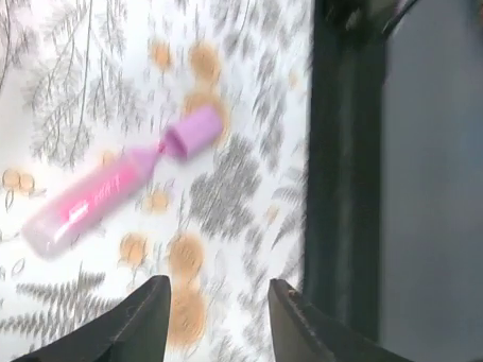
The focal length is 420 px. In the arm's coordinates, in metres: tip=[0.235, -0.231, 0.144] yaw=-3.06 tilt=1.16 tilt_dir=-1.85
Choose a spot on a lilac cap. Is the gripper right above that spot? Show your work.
Lilac cap: pixel (201, 127)
Spot straight below the gripper: (88, 293)
Offset right in the picture: about 0.067 m
Offset up in the picture: about 0.114 m
Picture right, in the arm's axes = (cos(yaw), sin(yaw)) = (cos(-3.06), sin(-3.06)) = (-0.997, -0.082)
Picture up, in the arm's axes = (-sin(yaw), cos(yaw)) = (0.082, -0.997)
Move = offset right * picture right + offset up * picture up = 0.067 * (-0.997, -0.082) + 0.114 * (0.082, -0.997) = (-0.057, -0.119) m
Goal = tip + move = (0.235, -0.231) + (-0.057, -0.119) = (0.178, -0.350) m
Length of the move = sqrt((-0.057)^2 + (-0.119)^2) = 0.132 m
Lined up (within 0.02 m)? 0.132 >= 0.02, so no
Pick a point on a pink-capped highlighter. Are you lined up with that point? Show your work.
Pink-capped highlighter: pixel (80, 207)
Spot straight below the gripper: (88, 293)
Offset right in the picture: about -0.010 m
Offset up in the picture: about 0.049 m
Picture right, in the arm's axes = (cos(yaw), sin(yaw)) = (cos(-3.06), sin(-3.06)) = (-0.997, -0.082)
Picture up, in the arm's axes = (-sin(yaw), cos(yaw)) = (0.082, -0.997)
Move = offset right * picture right + offset up * picture up = -0.010 * (-0.997, -0.082) + 0.049 * (0.082, -0.997) = (0.014, -0.048) m
Goal = tip + move = (0.235, -0.231) + (0.014, -0.048) = (0.249, -0.279) m
Length of the move = sqrt(0.014^2 + (-0.048)^2) = 0.050 m
Lined up (within 0.02 m)? 0.050 >= 0.02, so no
